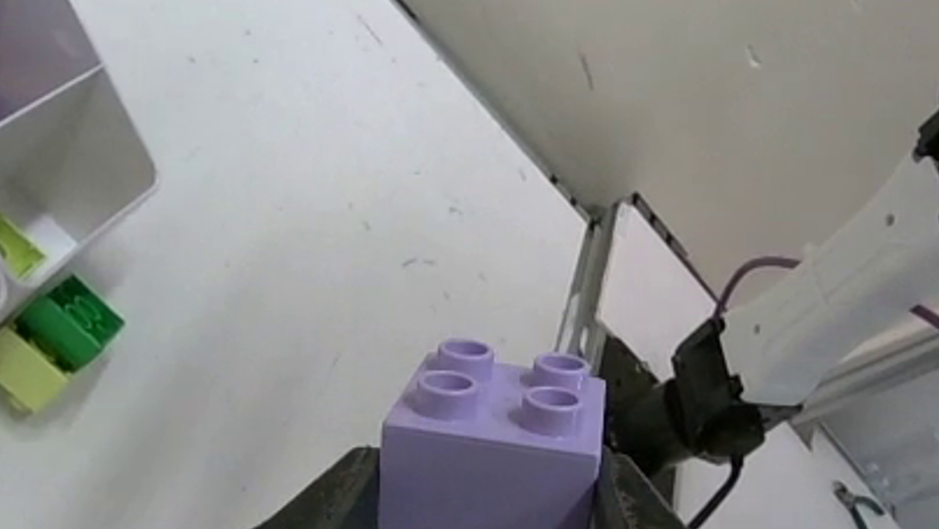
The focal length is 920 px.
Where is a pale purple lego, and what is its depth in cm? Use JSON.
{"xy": [488, 443], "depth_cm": 13.0}
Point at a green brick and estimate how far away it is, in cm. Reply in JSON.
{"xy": [68, 320], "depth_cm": 35.8}
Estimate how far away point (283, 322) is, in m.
0.513
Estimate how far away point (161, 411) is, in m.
0.431
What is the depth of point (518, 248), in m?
0.740
